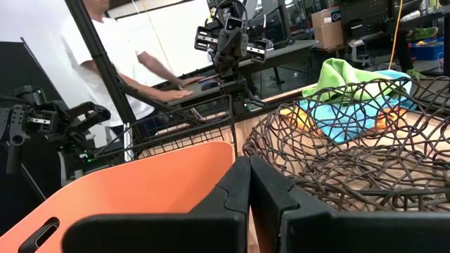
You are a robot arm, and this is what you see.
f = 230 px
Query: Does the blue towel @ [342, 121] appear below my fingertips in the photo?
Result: no
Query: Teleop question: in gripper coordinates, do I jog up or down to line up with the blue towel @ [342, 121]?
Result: down
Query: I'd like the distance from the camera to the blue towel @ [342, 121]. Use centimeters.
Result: 47.6
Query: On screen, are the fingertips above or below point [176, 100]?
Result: below
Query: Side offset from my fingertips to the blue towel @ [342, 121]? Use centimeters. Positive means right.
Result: 22.6
